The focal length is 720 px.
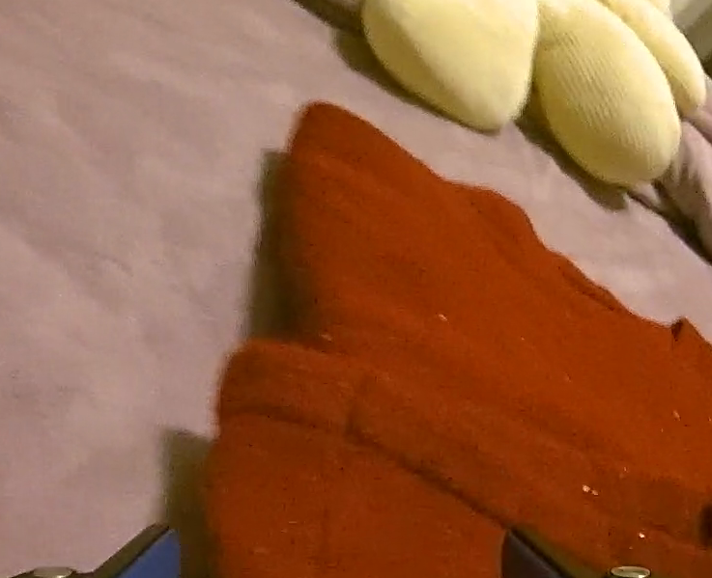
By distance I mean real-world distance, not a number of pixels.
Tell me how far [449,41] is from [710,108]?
44.1cm

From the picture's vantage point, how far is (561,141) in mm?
639

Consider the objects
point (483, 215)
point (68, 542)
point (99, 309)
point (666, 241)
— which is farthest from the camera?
point (666, 241)

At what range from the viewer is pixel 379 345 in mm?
238

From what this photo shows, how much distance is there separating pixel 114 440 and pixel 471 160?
0.39 meters

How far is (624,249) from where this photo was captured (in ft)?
1.96

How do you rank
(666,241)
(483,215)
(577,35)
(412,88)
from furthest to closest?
(666,241)
(577,35)
(412,88)
(483,215)

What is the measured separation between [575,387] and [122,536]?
0.20 metres

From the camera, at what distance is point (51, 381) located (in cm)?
19.9

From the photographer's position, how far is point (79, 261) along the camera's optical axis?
24.0 cm

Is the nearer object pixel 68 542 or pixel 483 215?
pixel 68 542

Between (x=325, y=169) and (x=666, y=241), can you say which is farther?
(x=666, y=241)

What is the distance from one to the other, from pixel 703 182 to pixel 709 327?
0.649ft

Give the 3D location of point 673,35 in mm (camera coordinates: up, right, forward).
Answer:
(281, 340, 694)

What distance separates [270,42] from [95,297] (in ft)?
0.95

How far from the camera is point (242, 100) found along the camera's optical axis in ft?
1.27

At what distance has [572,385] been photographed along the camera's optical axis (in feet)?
0.98

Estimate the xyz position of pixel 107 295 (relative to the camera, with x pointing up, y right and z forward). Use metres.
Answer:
(-0.001, -0.085, 0.237)

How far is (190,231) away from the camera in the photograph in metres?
0.29

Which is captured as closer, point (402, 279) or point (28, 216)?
point (28, 216)

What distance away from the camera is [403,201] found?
0.32 m

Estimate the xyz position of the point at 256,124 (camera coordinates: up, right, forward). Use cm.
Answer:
(8.8, -5.3, 37.8)

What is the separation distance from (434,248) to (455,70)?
0.28m
